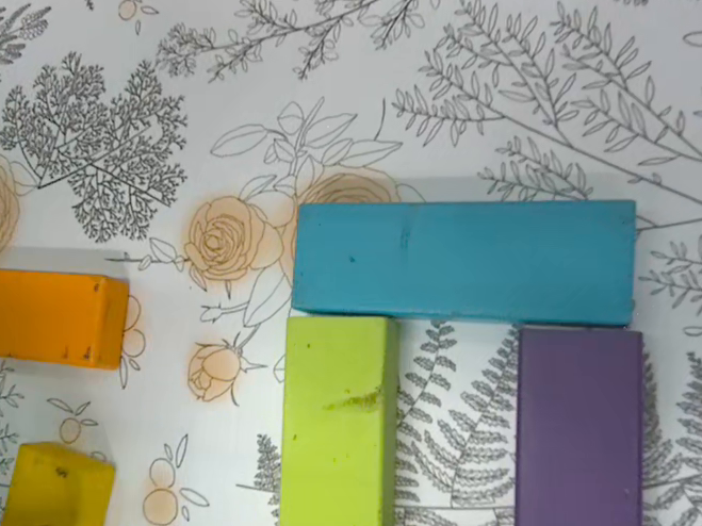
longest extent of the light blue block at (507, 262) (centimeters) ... 8.7
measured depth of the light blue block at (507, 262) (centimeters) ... 18.4
